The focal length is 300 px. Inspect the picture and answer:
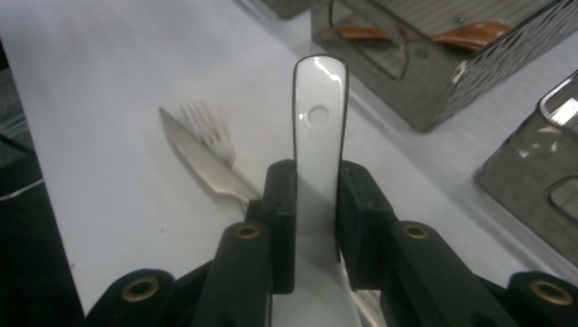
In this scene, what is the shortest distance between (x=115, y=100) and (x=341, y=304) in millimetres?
279

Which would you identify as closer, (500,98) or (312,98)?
(312,98)

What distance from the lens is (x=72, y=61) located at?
308mm

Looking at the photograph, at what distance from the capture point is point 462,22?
0.947 feet

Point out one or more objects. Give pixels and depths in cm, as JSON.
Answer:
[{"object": "white ceramic spoon", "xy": [318, 102], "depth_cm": 8.3}]

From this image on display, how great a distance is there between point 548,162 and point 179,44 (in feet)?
1.048

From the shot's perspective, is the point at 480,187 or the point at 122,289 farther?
the point at 480,187

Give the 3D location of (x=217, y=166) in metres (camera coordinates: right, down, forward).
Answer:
(-0.053, 0.002, 0.221)

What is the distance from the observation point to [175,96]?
0.274 meters

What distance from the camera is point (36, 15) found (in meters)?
0.352

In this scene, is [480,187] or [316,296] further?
[480,187]

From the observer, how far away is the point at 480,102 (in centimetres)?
24.2

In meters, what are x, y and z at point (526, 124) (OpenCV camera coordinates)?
(0.126, -0.021, 0.155)

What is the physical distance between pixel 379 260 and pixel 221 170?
0.164 m

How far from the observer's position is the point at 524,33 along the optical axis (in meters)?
0.187

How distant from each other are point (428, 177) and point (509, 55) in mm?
100

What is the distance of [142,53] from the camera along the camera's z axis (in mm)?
306

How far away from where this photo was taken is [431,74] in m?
0.188
